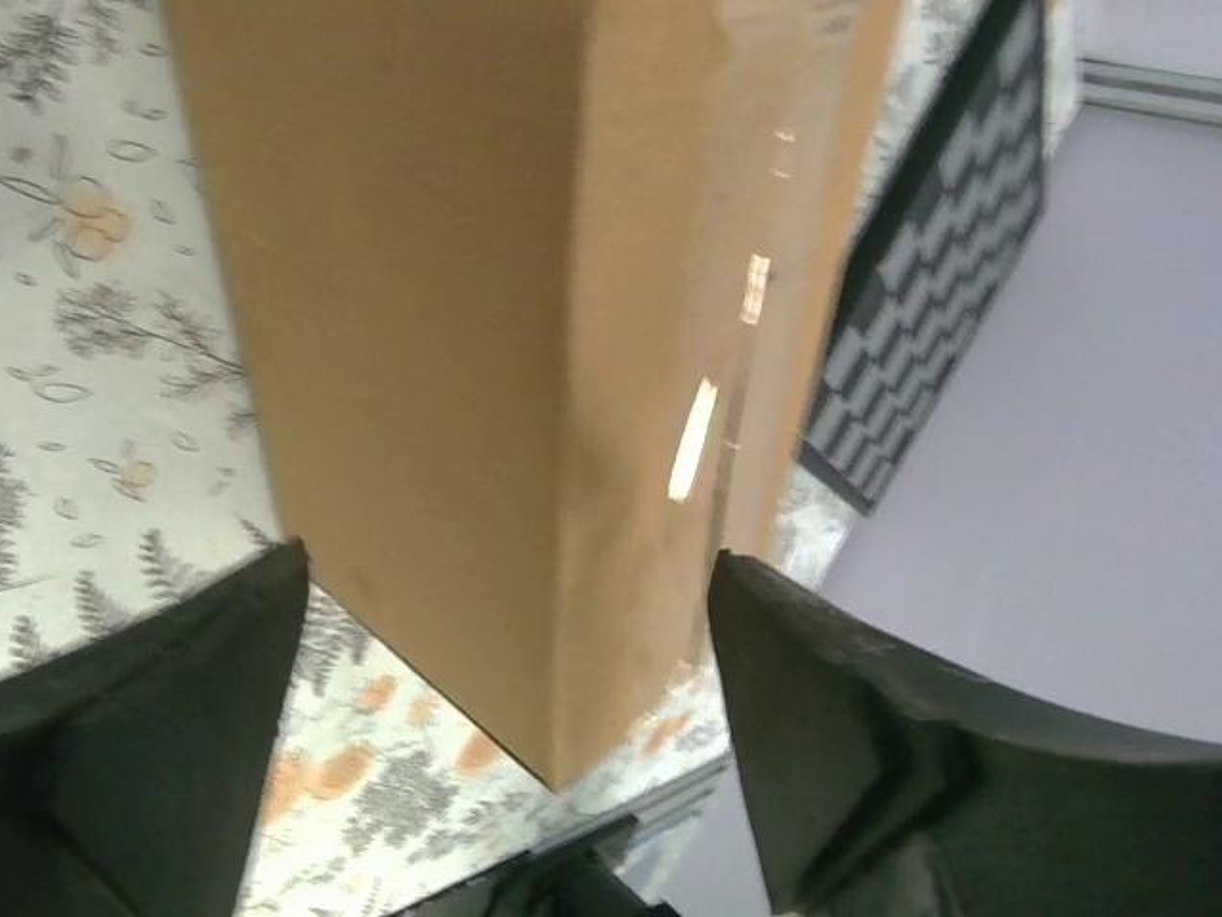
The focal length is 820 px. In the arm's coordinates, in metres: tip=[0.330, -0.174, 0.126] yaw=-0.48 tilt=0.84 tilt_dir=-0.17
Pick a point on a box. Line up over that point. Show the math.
Box: at (512, 176)
Where the gripper would land: (195, 357)
Offset right in the picture ≈ 0.006 m
Offset up in the picture ≈ 0.068 m
Picture right, in the arm's axes = (cos(yaw), sin(yaw)) = (cos(-0.48), sin(-0.48)) = (0.887, -0.462)
Picture up, in the arm's axes = (-sin(yaw), cos(yaw)) = (0.462, 0.887)
Move = offset right × picture right + offset up × picture up = 0.006 × (0.887, -0.462) + 0.068 × (0.462, 0.887) = (0.037, 0.058) m
New position = tip + move = (0.330, -0.174) + (0.037, 0.058) = (0.367, -0.116) m
Distance to move = √(0.037² + 0.058²) = 0.069 m
Lined up before moving (within 0.02 m)? 0.069 ≥ 0.02, so no
